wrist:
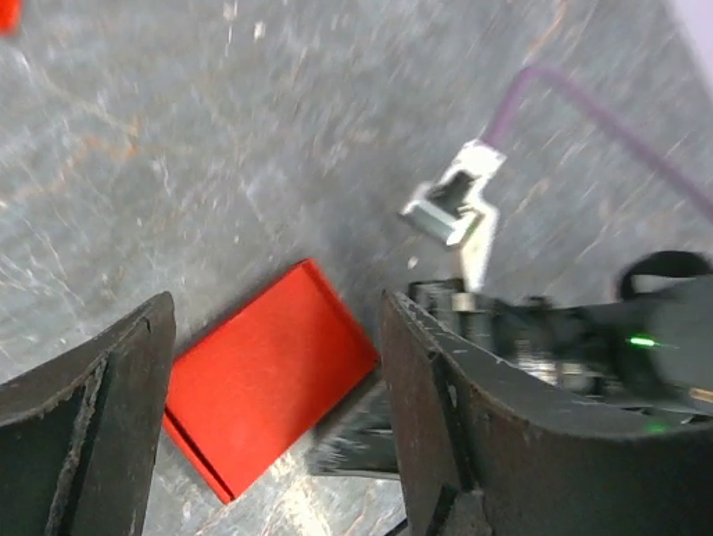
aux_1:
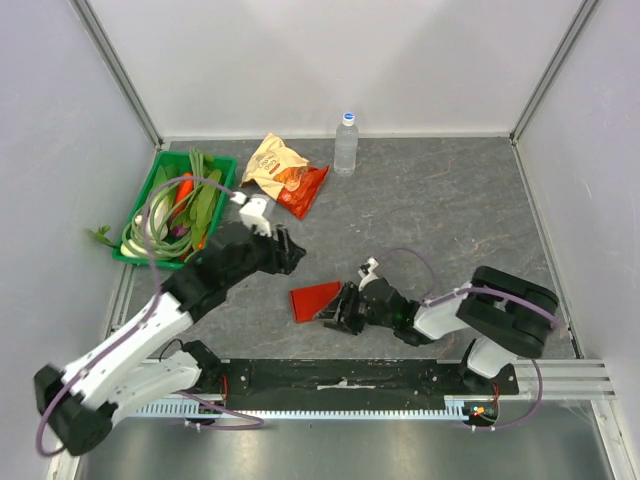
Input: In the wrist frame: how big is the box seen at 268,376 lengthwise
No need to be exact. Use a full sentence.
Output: The overall length of the box seen at 268,376 works out to 133 mm.
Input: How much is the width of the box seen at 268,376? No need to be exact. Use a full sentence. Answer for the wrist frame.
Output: The real-world width of the box seen at 268,376 is close to 87 mm.
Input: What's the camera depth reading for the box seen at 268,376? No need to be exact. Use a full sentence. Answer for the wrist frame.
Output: Along the camera's viewing axis, the box seen at 268,376 is 334 mm out.
